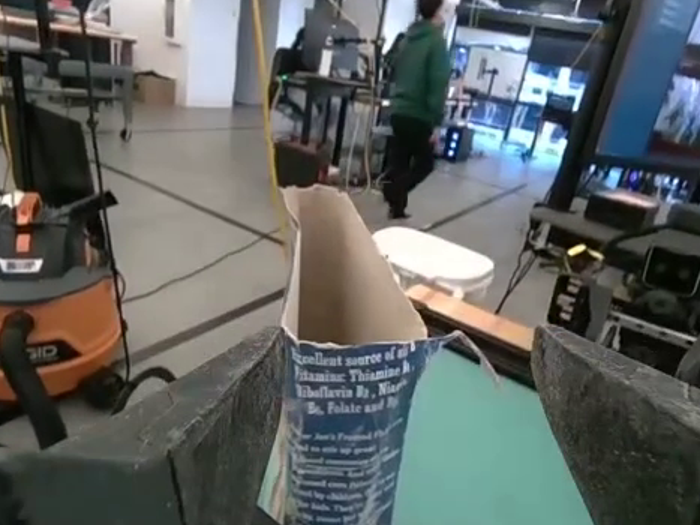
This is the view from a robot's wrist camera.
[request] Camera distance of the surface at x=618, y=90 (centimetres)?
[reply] 78.4 cm
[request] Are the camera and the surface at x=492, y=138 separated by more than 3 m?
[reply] Yes
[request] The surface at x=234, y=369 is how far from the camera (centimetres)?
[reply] 8.1 cm
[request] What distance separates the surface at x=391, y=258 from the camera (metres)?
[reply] 1.693 m
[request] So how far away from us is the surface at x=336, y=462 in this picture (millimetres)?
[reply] 203 mm
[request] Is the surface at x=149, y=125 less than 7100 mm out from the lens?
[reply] Yes
